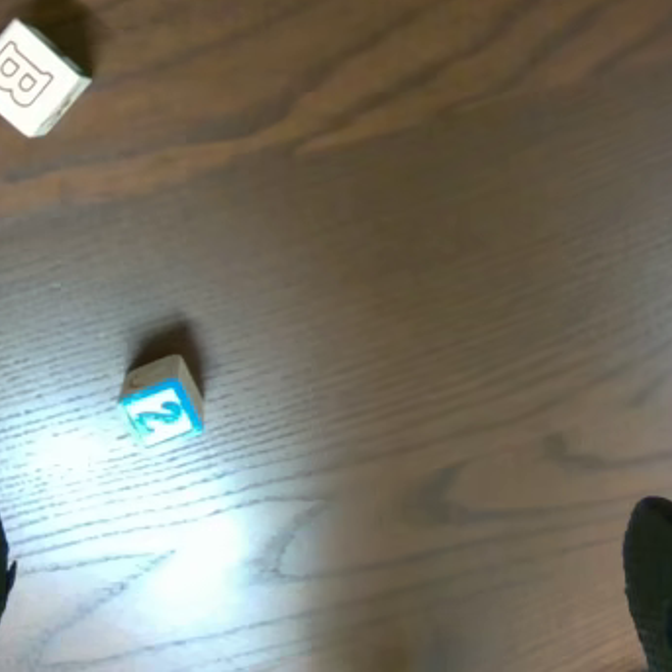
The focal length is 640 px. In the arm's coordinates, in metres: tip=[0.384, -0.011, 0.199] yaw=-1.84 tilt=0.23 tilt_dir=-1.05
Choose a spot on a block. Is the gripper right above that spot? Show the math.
Block: pixel (26, 81)
Spot straight below the gripper: (233, 274)
Offset right in the picture ~ -0.076 m
Offset up in the picture ~ 0.081 m
Picture right, in the arm's axes = (cos(yaw), sin(yaw)) = (cos(-1.84), sin(-1.84)) = (-0.266, -0.964)
Picture up, in the arm's axes = (-sin(yaw), cos(yaw)) = (0.964, -0.266)
Move = offset right * picture right + offset up * picture up = -0.076 * (-0.266, -0.964) + 0.081 * (0.964, -0.266) = (0.098, 0.052) m
Goal = tip + move = (0.384, -0.011) + (0.098, 0.052) = (0.482, 0.041) m
Distance to move = sqrt(0.098**2 + 0.052**2) = 0.111 m
Lined up (within 0.02 m)? 0.111 >= 0.02, so no
